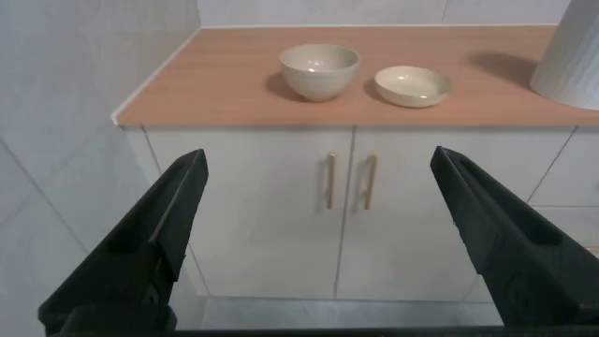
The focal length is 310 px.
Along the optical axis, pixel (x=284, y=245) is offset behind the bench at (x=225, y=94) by 0.18 m.
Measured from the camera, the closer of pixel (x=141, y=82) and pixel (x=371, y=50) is pixel (x=141, y=82).
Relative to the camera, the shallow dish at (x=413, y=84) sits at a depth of 0.60 m.
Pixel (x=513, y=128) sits 0.52 m from the camera.
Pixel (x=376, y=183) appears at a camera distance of 0.62 m.
